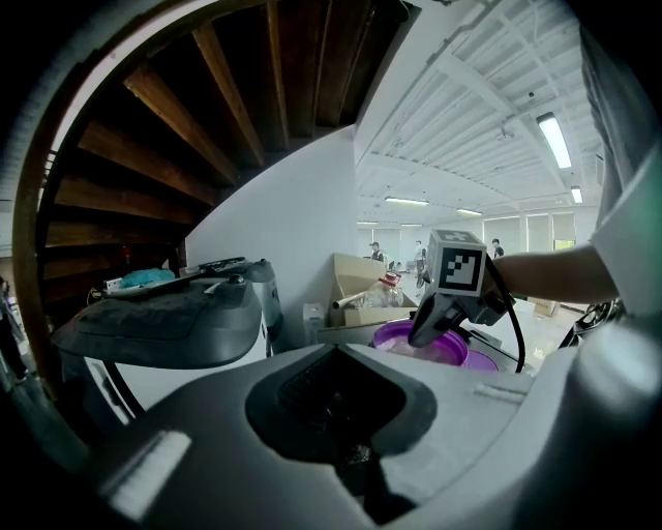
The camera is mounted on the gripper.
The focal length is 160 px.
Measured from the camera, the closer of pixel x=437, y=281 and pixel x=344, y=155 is pixel x=437, y=281.
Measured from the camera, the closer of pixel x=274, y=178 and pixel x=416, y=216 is pixel x=274, y=178.
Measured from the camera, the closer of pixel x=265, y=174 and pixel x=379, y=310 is pixel x=379, y=310.
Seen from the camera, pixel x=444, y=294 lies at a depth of 19 centimetres.
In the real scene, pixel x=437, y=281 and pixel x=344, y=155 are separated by 167 centimetres, point to point.
